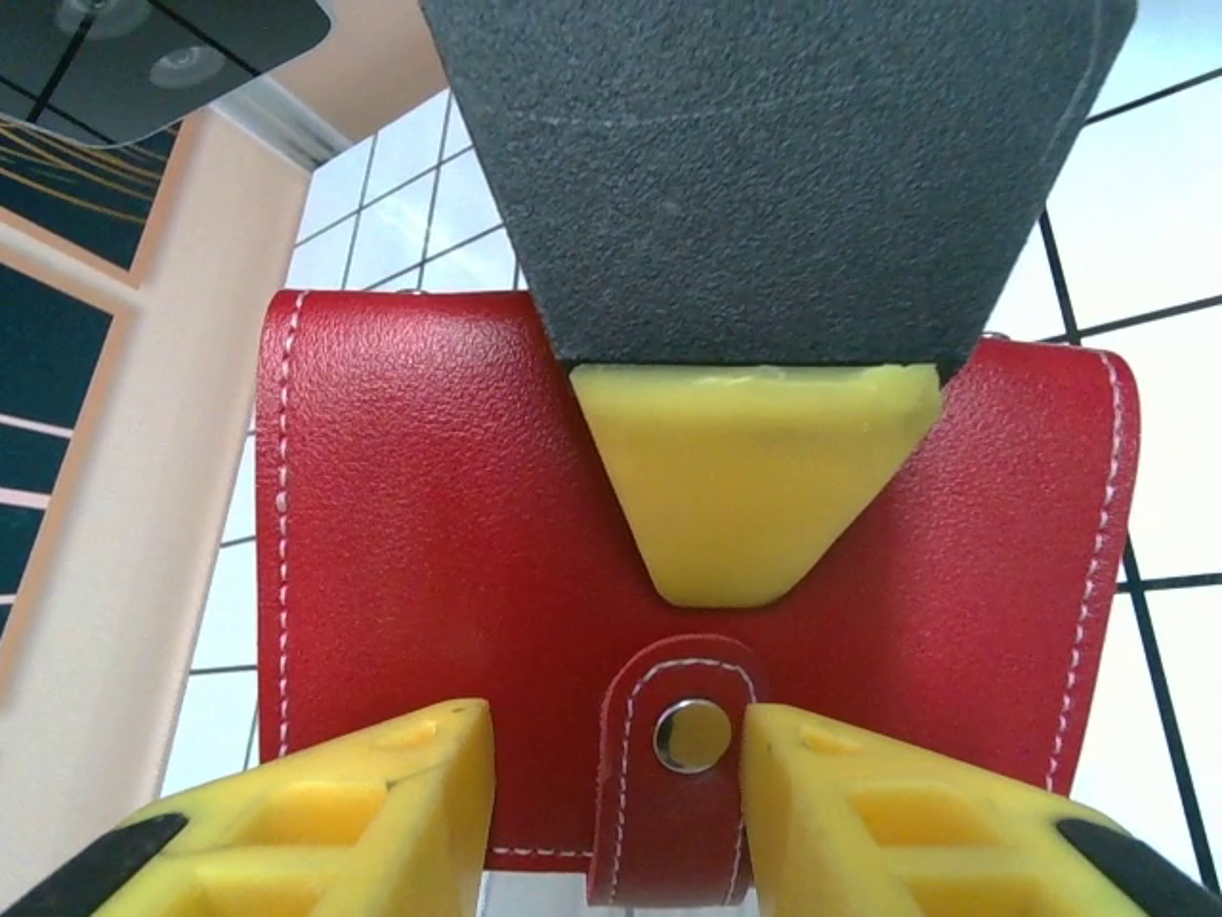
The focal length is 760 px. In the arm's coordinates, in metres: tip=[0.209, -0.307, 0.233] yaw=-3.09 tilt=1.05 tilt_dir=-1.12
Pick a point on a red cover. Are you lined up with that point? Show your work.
Red cover: at (447, 553)
Where the gripper would land if lowered vertically: (618, 738)
Offset right in the picture ≈ -0.008 m
Offset up in the picture ≈ 0.019 m
Picture right, in the arm's axes = (cos(yaw), sin(yaw)) = (cos(-3.09), sin(-3.09)) = (-0.999, -0.052)
Picture up, in the arm's axes = (-sin(yaw), cos(yaw)) = (0.052, -0.999)
Move = offset right × picture right + offset up × picture up = -0.008 × (-0.999, -0.052) + 0.019 × (0.052, -0.999) = (0.009, -0.019) m
Goal = tip + move = (0.209, -0.307) + (0.009, -0.019) = (0.218, -0.326) m
Distance to move = √(0.009² + (-0.019)²) = 0.021 m
Lined up (within 0.02 m)? 0.021 ≥ 0.02, so no
